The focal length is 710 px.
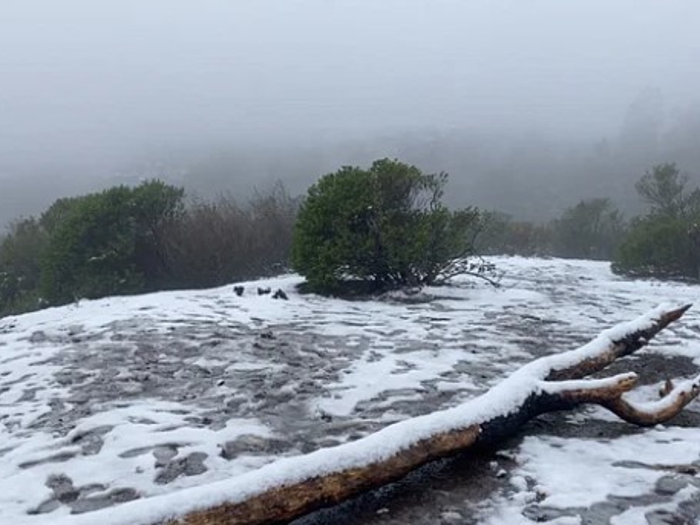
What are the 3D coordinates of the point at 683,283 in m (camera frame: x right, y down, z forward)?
(6.85, 0.44, 14.94)

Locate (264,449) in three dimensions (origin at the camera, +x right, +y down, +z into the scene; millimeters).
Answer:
(-514, 1119, 4243)

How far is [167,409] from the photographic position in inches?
197

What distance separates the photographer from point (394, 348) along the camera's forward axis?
7019mm

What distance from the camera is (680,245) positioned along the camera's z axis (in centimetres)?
1714

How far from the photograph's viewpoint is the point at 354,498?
11.8 ft

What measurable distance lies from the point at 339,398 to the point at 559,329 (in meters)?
3.82

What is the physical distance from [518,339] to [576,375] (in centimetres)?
208

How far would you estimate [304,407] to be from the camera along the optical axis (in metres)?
5.11

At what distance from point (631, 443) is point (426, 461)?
1475 mm

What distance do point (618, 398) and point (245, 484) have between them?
2.73 metres

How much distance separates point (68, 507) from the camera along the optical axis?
3479 mm

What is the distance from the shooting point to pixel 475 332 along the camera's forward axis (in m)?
7.85

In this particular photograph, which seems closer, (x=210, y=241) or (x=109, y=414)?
(x=109, y=414)

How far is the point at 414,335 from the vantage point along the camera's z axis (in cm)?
763

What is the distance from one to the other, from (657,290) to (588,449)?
9.61 metres

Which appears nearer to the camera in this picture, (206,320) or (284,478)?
(284,478)

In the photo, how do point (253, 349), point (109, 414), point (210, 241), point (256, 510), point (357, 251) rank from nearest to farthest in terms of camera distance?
1. point (256, 510)
2. point (109, 414)
3. point (253, 349)
4. point (357, 251)
5. point (210, 241)

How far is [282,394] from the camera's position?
17.9 ft

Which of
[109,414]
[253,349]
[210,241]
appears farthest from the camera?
[210,241]

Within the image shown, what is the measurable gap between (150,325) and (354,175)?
4.34 metres

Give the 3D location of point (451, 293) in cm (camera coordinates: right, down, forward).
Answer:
(154, 47, 1098)

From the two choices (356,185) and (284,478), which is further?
(356,185)
